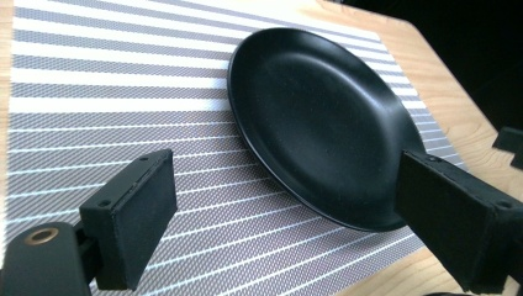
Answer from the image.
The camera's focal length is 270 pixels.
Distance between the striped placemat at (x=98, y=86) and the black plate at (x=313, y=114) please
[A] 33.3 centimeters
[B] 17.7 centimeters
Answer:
[B]
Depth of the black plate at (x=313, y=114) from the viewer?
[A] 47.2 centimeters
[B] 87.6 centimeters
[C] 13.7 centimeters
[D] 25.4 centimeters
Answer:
[D]
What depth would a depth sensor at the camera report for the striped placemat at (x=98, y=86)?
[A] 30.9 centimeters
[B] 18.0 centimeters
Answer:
[B]
